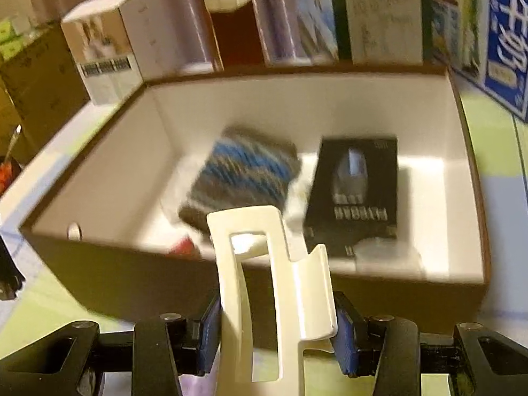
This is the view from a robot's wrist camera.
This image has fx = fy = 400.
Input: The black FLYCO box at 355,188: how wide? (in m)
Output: I'd estimate 0.076 metres.
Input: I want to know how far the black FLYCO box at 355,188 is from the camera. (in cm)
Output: Around 34.4 centimetres.
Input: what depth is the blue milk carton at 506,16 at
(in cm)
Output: The camera is 38.9 centimetres from the blue milk carton at 506,16.
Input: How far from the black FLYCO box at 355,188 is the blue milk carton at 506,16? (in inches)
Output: My estimate is 12.0 inches.
